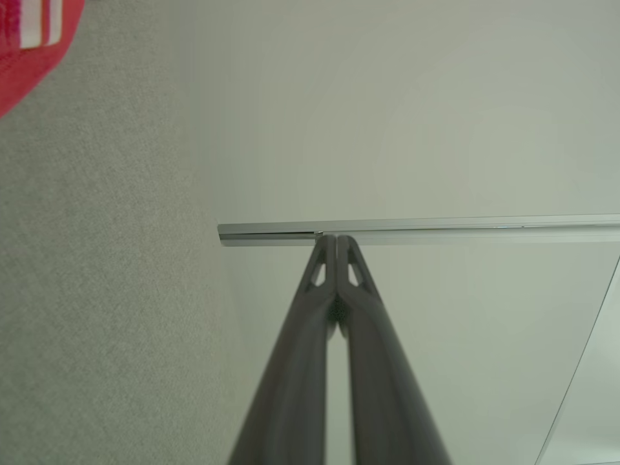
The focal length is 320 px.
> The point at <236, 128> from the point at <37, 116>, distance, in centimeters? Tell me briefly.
approx 44.0 centimeters
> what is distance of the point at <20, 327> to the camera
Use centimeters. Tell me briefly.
Around 16.5 centimeters.
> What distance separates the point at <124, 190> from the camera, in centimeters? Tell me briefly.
24.2 centimeters, roughly.
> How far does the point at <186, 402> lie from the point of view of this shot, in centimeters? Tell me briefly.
31.8 centimeters, roughly.
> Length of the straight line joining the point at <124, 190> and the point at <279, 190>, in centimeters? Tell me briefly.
That's roughly 41.3 centimeters.
